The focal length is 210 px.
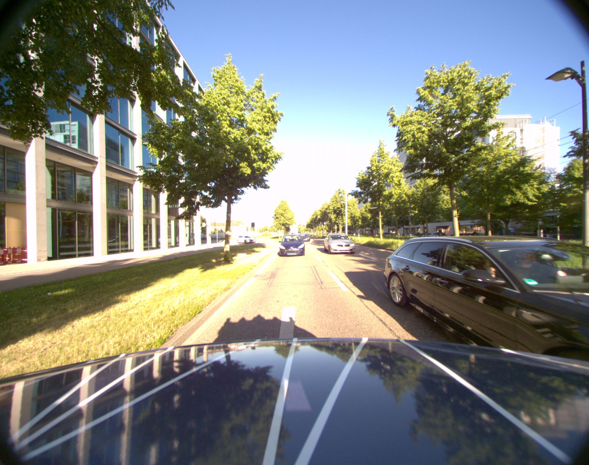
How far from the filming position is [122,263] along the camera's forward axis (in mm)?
12196

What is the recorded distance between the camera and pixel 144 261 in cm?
1342

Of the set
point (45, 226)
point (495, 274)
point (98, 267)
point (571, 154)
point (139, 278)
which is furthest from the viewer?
point (571, 154)

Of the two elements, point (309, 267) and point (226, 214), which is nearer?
point (309, 267)

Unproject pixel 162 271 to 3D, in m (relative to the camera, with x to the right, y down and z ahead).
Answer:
(-6.06, 1.66, 9.42)

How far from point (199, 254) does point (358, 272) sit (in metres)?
13.3

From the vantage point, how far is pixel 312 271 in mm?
8892

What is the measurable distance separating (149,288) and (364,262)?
9.30 m

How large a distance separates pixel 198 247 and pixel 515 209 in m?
42.6

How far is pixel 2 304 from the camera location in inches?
201

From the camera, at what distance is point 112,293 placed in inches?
231

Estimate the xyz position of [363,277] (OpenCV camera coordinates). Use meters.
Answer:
(2.44, 1.53, 7.40)

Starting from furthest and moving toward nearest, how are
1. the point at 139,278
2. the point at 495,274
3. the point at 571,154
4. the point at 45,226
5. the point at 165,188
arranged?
the point at 571,154
the point at 45,226
the point at 165,188
the point at 139,278
the point at 495,274

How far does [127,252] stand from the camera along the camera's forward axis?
20.1m

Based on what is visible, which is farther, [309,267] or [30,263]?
[30,263]

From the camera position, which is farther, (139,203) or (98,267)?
(139,203)

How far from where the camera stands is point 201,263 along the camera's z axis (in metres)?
11.6

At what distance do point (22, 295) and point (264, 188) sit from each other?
11.0m

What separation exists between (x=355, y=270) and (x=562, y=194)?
2853 centimetres

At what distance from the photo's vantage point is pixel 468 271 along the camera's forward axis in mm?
3062

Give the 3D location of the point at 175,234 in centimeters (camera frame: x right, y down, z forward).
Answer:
(-1787, 2, 3076)

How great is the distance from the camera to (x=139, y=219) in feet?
62.7

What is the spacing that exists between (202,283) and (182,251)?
16099mm
